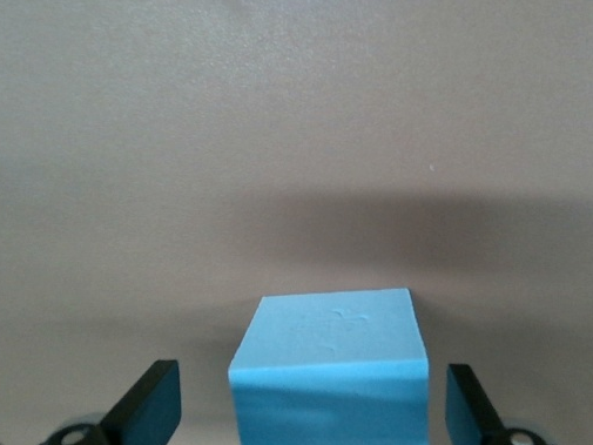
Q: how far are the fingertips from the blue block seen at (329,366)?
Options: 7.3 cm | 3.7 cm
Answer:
3.7 cm
